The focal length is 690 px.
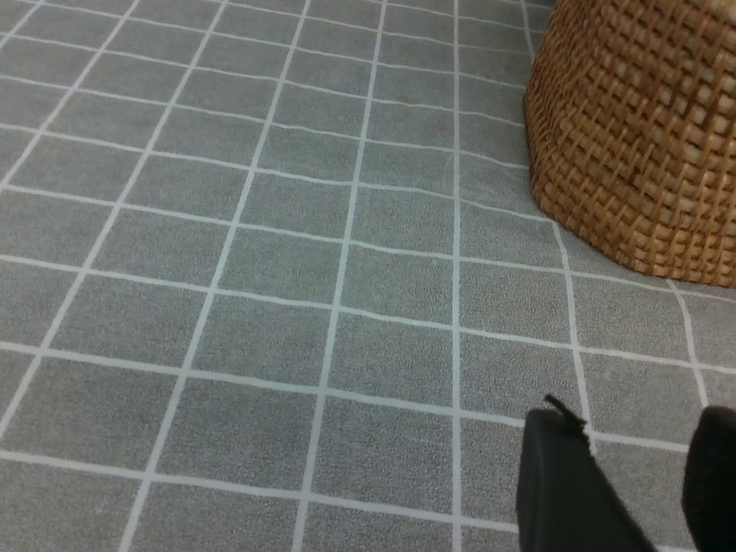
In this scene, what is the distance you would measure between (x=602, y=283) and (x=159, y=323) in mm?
180

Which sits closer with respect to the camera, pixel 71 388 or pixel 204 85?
pixel 71 388

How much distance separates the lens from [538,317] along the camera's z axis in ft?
0.892

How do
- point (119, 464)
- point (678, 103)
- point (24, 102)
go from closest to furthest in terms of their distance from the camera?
point (119, 464) < point (678, 103) < point (24, 102)

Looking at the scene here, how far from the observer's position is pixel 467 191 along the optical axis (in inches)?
12.69

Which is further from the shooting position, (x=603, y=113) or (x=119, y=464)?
(x=603, y=113)

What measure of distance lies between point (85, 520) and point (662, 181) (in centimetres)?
23.5

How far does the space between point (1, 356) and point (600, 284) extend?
0.744ft

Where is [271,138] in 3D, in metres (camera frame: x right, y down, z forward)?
(-0.045, -0.064, 0.324)

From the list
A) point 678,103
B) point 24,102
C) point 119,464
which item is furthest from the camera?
point 24,102

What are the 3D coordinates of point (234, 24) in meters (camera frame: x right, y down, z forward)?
(-0.076, -0.143, 0.395)

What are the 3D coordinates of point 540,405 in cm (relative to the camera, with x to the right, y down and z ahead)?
(6.0, 4.5, 24.2)

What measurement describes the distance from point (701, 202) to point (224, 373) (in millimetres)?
192

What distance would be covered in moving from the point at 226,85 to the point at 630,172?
0.197 m

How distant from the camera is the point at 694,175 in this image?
267 mm

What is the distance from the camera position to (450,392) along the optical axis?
23.9 centimetres

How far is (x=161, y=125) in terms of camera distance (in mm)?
317

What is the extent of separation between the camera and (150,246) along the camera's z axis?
264mm

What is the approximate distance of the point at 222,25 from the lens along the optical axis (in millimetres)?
391

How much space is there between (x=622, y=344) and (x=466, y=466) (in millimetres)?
90

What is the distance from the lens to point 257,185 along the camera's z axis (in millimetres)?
299

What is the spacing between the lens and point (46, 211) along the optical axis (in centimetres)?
26.8
